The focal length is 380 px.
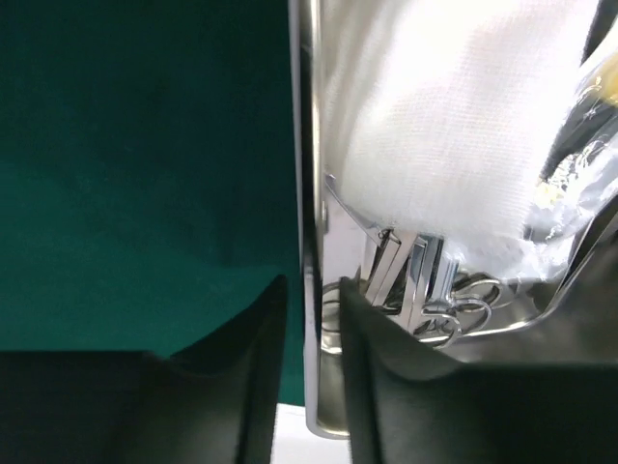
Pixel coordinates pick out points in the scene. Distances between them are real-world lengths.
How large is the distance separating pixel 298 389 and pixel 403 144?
0.625 ft

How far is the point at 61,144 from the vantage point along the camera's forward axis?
0.362 feet

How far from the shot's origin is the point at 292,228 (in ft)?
0.478

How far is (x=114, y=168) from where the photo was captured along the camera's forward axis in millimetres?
118

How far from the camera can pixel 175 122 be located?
0.364ft

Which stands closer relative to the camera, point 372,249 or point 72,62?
point 72,62

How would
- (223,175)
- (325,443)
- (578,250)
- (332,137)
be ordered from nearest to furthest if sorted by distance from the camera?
1. (332,137)
2. (223,175)
3. (578,250)
4. (325,443)

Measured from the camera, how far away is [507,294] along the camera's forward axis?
19.4 centimetres

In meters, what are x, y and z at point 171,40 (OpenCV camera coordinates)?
(-0.037, -0.050, 0.096)

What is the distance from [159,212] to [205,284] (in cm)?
4.1

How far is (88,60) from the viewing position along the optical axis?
9.7 cm

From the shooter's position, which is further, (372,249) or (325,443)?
(325,443)

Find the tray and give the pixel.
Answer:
(304, 193)

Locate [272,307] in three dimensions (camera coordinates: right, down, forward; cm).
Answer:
(-1.2, 2.1, 11.0)

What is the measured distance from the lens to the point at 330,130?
0.291 feet

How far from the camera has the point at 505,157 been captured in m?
0.083

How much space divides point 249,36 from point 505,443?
10.2 cm

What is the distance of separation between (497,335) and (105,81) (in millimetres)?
226
